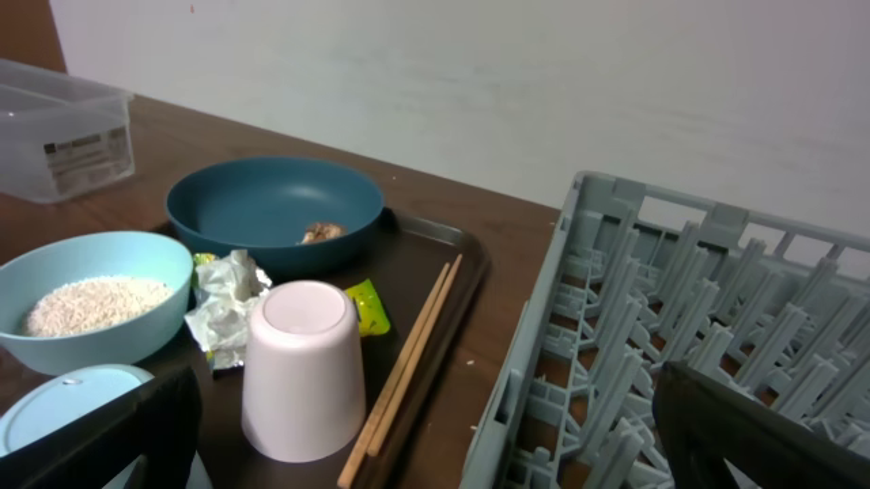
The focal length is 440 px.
If the gripper were to line up with the pale blue bowl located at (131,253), would it shift left or right? Answer: Confirmed: left.
Forward distance along the tool axis, fingertips to the pale blue bowl? Use centimeters. A rough figure will do. Answer: 23 centimeters forward.
